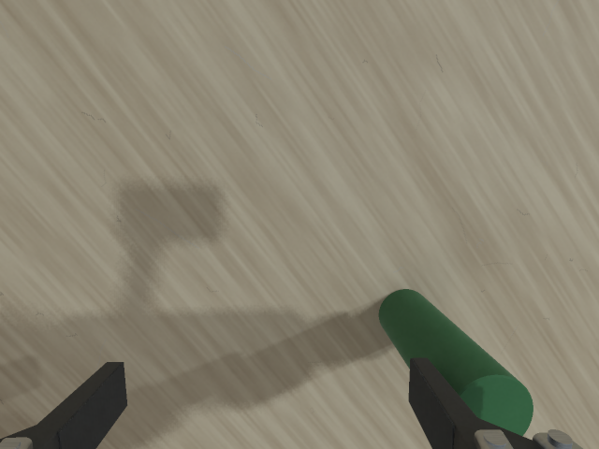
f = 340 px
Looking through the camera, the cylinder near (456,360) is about 115 millimeters away.
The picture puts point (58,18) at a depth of 150 millimeters.
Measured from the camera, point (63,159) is 159 millimeters away.
